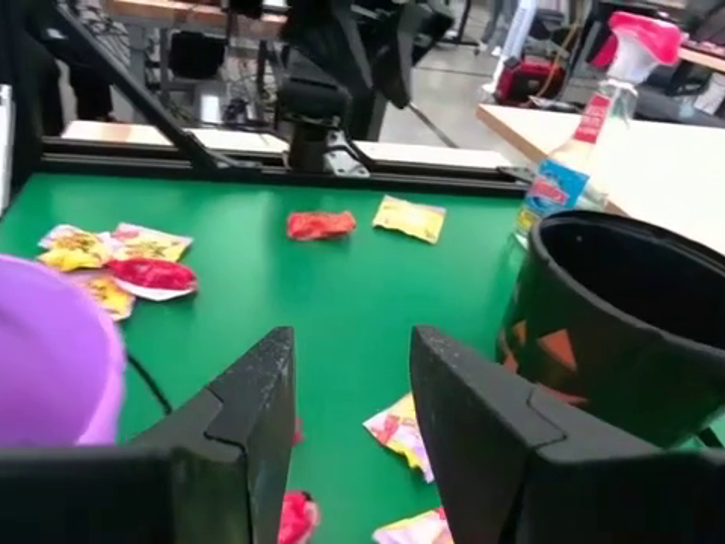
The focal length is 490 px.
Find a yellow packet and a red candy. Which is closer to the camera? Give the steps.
Yellow packet: at (402, 216), depth: about 63.7 cm
Red candy: at (147, 272), depth: about 44.7 cm
Compare the depths: 44.7 < 63.7
Closer to the camera: red candy
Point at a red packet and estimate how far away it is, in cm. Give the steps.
Location: (311, 225)
Endpoints: (287, 225), (355, 225)
Apparent size = 355 - 287 = 68 px
Physical size: about 8.0 cm
Depth = focal length * physical size / apparent size = 490 * 8.0 / 68 = 57.6 cm
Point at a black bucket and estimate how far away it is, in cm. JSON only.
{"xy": [680, 340], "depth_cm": 27.9}
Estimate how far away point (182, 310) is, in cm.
44.3
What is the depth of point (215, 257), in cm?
51.6
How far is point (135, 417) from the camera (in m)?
0.345
